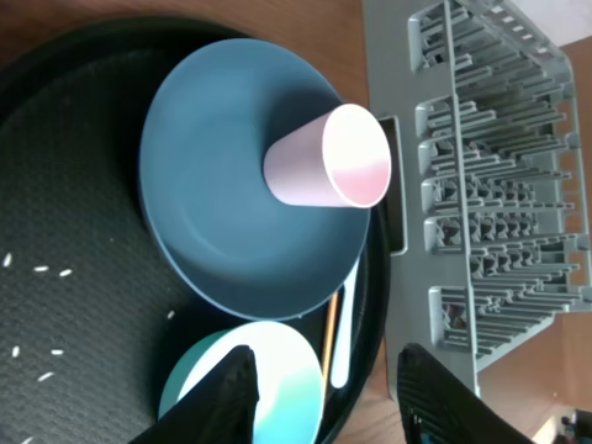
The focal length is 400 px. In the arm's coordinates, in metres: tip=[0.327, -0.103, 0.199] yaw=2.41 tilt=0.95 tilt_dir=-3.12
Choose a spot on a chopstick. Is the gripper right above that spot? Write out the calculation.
Chopstick: pixel (329, 339)
Going straight down, the gripper lands at: (79, 308)
Error right in the picture ≈ 0.207 m
Error up in the picture ≈ -0.039 m
Picture right, in the arm's axes = (cos(yaw), sin(yaw)) = (cos(2.41), sin(2.41)) = (-0.744, 0.668)
Picture up, in the arm's axes = (-sin(yaw), cos(yaw)) = (-0.668, -0.744)
Move = error right × picture right + error up × picture up = 0.207 × (-0.744, 0.668) + (-0.039) × (-0.668, -0.744) = (-0.128, 0.167) m
New position = tip + move = (0.327, -0.103) + (-0.128, 0.167) = (0.199, 0.064) m
Distance to move = √((-0.128)² + 0.167²) = 0.210 m
Lined up (within 0.02 m)? 0.210 ≥ 0.02, so no
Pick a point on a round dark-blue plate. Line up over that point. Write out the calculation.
Round dark-blue plate: pixel (264, 253)
Going straight down, the gripper lands at: (79, 308)
Error right in the picture ≈ 0.132 m
Error up in the picture ≈ 0.039 m
Picture right, in the arm's axes = (cos(yaw), sin(yaw)) = (cos(2.41), sin(2.41)) = (-0.744, 0.668)
Picture up, in the arm's axes = (-sin(yaw), cos(yaw)) = (-0.668, -0.744)
Move = error right × picture right + error up × picture up = 0.132 × (-0.744, 0.668) + 0.039 × (-0.668, -0.744) = (-0.124, 0.059) m
New position = tip + move = (0.327, -0.103) + (-0.124, 0.059) = (0.203, -0.044) m
Distance to move = √((-0.124)² + 0.059²) = 0.137 m
Already lined up (within 0.02 m)? 0.137 ≥ 0.02, so no
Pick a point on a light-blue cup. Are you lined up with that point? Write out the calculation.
Light-blue cup: pixel (289, 413)
Going straight down, the gripper lands at: (79, 308)
Error right in the picture ≈ 0.143 m
Error up in the picture ≈ -0.086 m
Picture right, in the arm's axes = (cos(yaw), sin(yaw)) = (cos(2.41), sin(2.41)) = (-0.744, 0.668)
Picture up, in the arm's axes = (-sin(yaw), cos(yaw)) = (-0.668, -0.744)
Move = error right × picture right + error up × picture up = 0.143 × (-0.744, 0.668) + (-0.086) × (-0.668, -0.744) = (-0.049, 0.160) m
New position = tip + move = (0.327, -0.103) + (-0.049, 0.160) = (0.278, 0.057) m
Distance to move = √((-0.049)² + 0.160²) = 0.167 m
Lined up (within 0.02 m)? 0.167 ≥ 0.02, so no
